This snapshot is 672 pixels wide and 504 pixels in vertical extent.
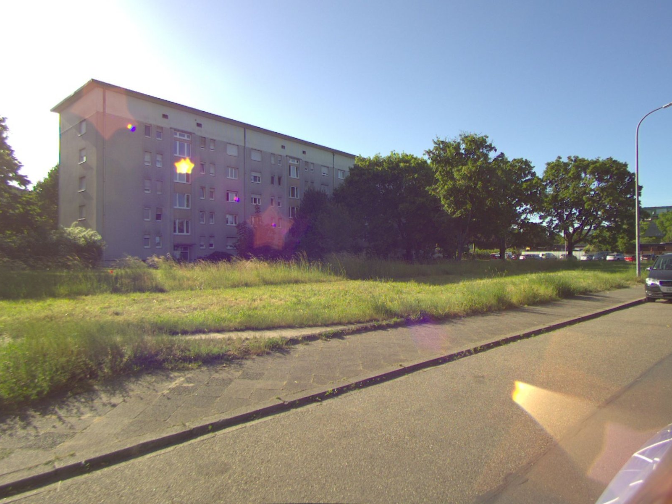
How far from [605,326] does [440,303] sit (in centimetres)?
324

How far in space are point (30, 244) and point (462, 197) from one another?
34.5 meters

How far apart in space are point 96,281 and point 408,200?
38765 mm

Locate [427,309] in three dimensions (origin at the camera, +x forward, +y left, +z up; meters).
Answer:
(9.27, -1.98, -1.21)

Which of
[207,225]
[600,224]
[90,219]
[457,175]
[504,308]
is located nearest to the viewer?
[504,308]

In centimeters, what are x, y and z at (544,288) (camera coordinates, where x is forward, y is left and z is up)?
(1335, -647, -109)

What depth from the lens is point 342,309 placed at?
29.9 ft

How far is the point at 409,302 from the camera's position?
30.9 feet

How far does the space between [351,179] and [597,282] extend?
3507 centimetres

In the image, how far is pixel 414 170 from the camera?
4783 centimetres

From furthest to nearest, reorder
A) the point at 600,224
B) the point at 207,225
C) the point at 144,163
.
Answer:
the point at 600,224 → the point at 207,225 → the point at 144,163

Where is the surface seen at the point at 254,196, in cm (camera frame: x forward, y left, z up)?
(5081, 1006, 661)

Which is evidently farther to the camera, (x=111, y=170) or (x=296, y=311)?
(x=111, y=170)

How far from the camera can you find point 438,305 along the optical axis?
973cm

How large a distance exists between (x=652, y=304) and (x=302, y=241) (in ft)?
91.6

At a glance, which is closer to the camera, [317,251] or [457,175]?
[457,175]

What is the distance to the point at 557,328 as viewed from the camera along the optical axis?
8.80 metres

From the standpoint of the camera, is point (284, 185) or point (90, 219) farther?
point (284, 185)

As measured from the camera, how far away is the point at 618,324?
9.04 metres

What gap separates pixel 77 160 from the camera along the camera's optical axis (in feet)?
129

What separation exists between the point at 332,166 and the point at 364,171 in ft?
32.7

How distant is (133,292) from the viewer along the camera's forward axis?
11419mm

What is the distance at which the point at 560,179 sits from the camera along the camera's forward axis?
62.2 metres
